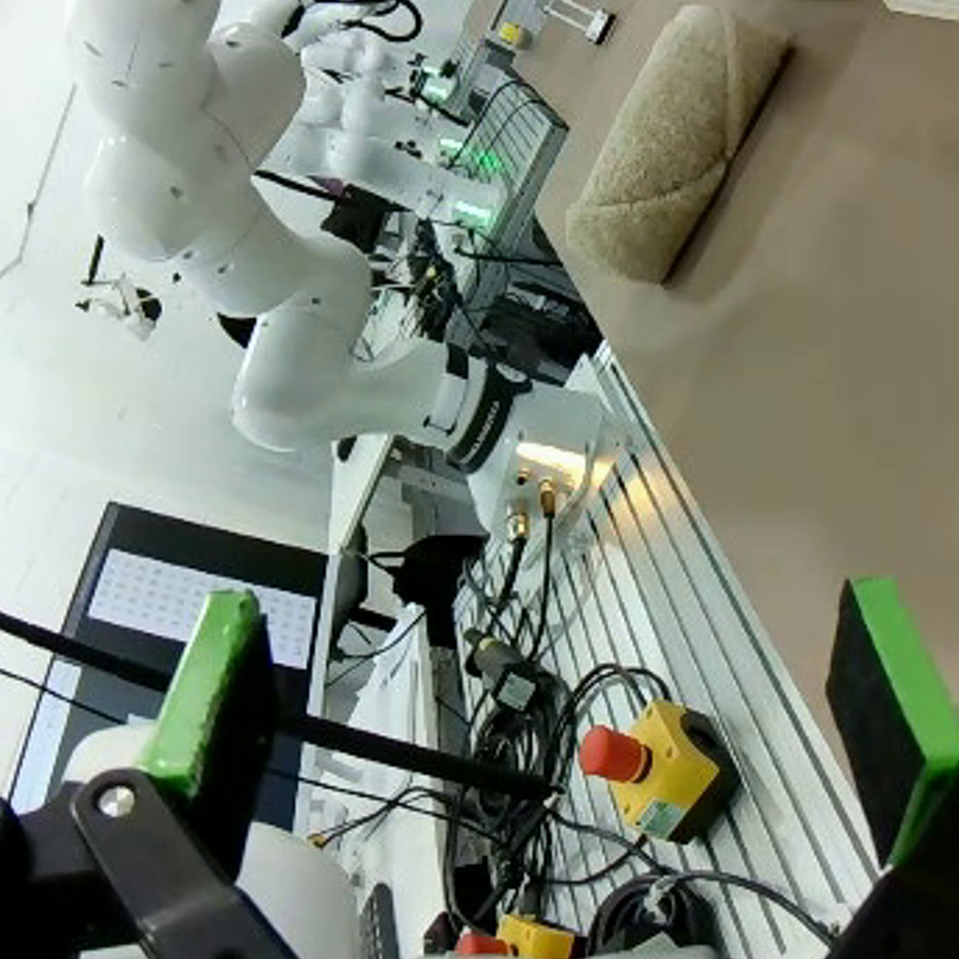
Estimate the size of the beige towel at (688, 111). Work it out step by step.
Real size ≈ 19.9 cm
Endpoints: (608, 266), (736, 21)
Apparent size = √((736 − 608)² + (266 − 21)²) = 276 px
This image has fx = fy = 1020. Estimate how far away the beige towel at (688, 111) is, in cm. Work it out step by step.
Distance = focal length × real size / apparent size = 1020 × 19.9 / 276 = 73.5 cm
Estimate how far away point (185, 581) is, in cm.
133.5
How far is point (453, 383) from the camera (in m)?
1.08
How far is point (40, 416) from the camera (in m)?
3.79
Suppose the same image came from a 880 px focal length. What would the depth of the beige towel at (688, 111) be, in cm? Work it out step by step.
Distance = focal length × real size / apparent size = 880 × 19.9 / 276 = 63.4 cm
